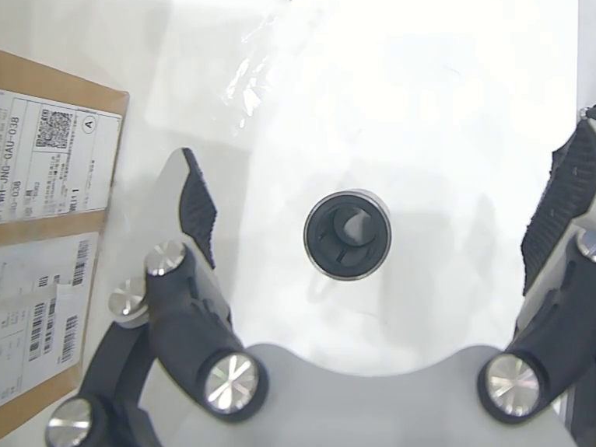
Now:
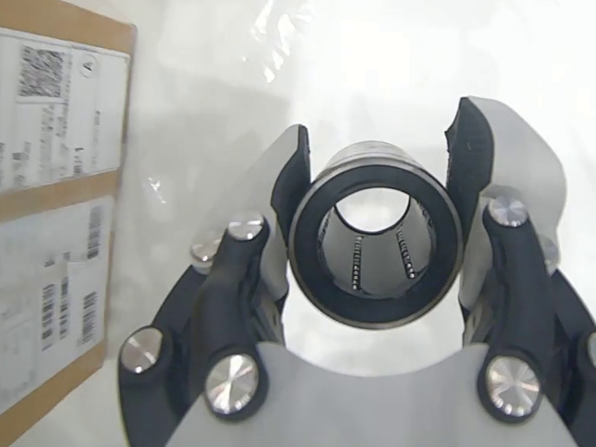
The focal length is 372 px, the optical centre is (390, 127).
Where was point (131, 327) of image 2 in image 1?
hidden
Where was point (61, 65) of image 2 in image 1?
[68, 124]
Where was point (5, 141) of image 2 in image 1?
[21, 181]
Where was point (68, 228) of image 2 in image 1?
[60, 255]
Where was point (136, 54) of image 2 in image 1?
[127, 115]
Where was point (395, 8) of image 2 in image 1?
[334, 79]
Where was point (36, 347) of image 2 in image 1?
[25, 357]
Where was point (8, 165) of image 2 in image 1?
[22, 200]
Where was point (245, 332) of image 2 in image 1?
on the gripper
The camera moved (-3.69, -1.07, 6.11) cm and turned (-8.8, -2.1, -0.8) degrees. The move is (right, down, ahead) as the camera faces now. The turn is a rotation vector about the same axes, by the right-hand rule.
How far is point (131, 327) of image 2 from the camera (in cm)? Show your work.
Same point in image 1: hidden, so can't triangulate
Estimated depth ≈ 24.4 cm
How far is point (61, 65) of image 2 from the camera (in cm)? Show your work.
Same point in image 1: (68, 124)
Lens distortion: too large to triangulate
Estimated depth ≈ 18.6 cm
